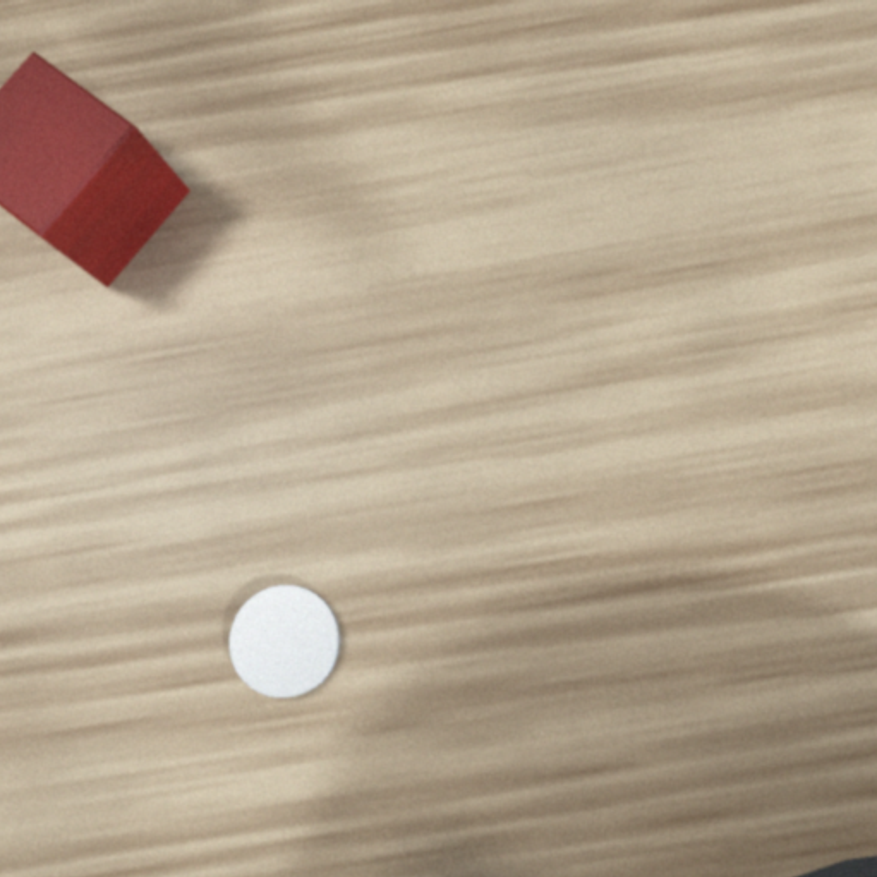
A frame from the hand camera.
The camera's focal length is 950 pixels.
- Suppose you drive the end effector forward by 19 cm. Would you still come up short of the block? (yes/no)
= no
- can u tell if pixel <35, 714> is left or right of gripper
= left
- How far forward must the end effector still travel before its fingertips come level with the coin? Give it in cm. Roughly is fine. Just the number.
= 8
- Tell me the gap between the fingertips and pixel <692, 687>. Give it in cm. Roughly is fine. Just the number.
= 9
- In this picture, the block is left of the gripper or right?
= left
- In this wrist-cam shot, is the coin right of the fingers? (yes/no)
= no
